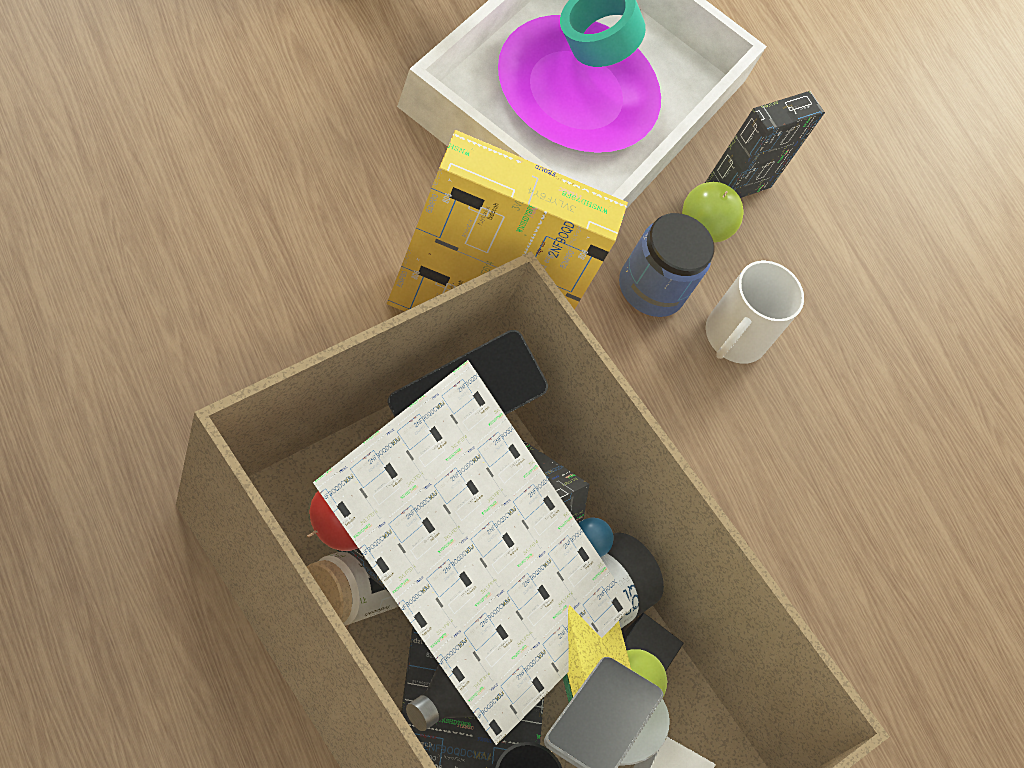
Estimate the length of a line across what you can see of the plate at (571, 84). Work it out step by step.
Physical size ≈ 21.9 cm
Endpoints: (500, 54), (655, 120)
Apparent size = √((655 - 500)² + (120 - 54)²) = 168 px
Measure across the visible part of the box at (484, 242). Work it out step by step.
Physical size ≈ 19.3 cm
Endpoints: (420, 217), (589, 284)
Apparent size = √((589 - 420)² + (284 - 217)²) = 182 px
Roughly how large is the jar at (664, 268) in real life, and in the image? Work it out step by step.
Physical size ≈ 12.9 cm
Endpoints: (638, 310), (695, 220)
Apparent size = √((695 - 638)² + (310 - 220)²) = 107 px
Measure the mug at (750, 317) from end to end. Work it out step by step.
Physical size ≈ 13.8 cm
Endpoints: (720, 358), (787, 269)
Apparent size = √((787 - 720)² + (358 - 269)²) = 111 px
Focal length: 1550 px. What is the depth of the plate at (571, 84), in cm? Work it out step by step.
Depth = focal length · physical size / apparent size = 1550 · 21.9 / 168 = 202.1 cm
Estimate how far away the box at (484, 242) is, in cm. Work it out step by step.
Depth = focal length · physical size / apparent size = 1550 · 19.3 / 182 = 164.4 cm
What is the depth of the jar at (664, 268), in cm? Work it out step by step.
Depth = focal length · physical size / apparent size = 1550 · 12.9 / 107 = 186.9 cm
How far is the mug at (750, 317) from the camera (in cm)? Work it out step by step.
Depth = focal length · physical size / apparent size = 1550 · 13.8 / 111 = 192.7 cm
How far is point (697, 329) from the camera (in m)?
1.90
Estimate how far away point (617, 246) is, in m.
1.93
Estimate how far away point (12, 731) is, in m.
1.47
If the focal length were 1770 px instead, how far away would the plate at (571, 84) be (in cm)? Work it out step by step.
Depth = focal length · physical size / apparent size = 1770 · 21.9 / 168 = 230.7 cm
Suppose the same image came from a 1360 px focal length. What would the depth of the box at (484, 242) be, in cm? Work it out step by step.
Depth = focal length · physical size / apparent size = 1360 · 19.3 / 182 = 144.2 cm
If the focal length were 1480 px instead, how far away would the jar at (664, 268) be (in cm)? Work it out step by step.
Depth = focal length · physical size / apparent size = 1480 · 12.9 / 107 = 178.4 cm
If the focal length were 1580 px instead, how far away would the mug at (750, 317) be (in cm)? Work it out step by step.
Depth = focal length · physical size / apparent size = 1580 · 13.8 / 111 = 196.4 cm
